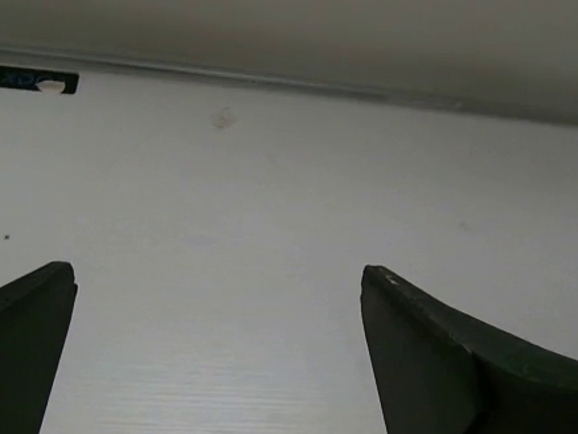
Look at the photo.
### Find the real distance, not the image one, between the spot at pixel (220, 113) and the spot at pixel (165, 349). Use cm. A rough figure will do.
About 26 cm.

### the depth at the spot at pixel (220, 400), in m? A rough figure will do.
About 0.37 m.

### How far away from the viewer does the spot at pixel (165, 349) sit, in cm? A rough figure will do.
About 38 cm.

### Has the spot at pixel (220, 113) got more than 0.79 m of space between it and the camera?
No.

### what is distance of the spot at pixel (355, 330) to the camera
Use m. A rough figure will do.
About 0.43 m.

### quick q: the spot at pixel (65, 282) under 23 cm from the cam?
Yes.

